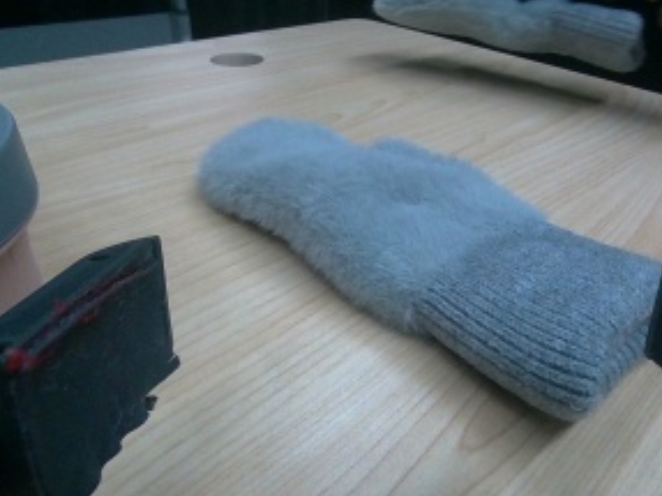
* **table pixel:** (335, 425)
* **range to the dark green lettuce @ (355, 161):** dark green lettuce not visible
